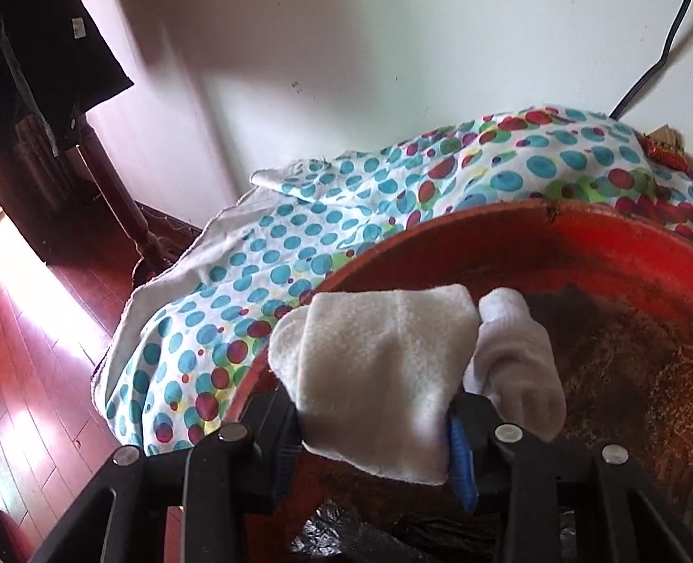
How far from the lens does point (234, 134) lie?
2.260 feet

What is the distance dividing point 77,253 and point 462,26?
177.1cm

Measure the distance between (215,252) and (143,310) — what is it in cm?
13.3

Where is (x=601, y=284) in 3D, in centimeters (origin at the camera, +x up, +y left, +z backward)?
(-0.3, -16.2, -19.3)

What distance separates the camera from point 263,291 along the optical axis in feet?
1.269

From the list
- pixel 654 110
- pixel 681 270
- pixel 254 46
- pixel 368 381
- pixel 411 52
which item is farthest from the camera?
pixel 254 46

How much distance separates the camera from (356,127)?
0.515m

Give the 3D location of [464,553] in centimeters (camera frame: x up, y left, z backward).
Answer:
(-9.7, -3.9, -9.8)

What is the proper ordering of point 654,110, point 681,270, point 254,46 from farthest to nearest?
1. point 254,46
2. point 654,110
3. point 681,270

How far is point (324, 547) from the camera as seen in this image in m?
0.107

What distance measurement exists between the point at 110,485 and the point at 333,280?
141 millimetres

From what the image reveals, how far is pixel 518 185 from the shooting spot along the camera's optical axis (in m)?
0.238

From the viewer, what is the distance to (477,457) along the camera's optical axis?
6.9 cm

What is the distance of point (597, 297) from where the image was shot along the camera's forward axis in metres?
0.189

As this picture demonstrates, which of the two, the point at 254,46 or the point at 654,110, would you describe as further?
the point at 254,46

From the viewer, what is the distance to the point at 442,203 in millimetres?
289

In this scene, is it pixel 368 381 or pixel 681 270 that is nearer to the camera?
pixel 368 381

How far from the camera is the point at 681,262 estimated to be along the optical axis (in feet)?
0.524

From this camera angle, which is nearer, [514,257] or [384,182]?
[514,257]

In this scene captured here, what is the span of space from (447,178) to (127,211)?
797 millimetres

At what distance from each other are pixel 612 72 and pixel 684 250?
0.231 m

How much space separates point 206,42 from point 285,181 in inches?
12.66

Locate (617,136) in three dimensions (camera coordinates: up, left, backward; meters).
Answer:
(0.138, -0.260, -0.260)
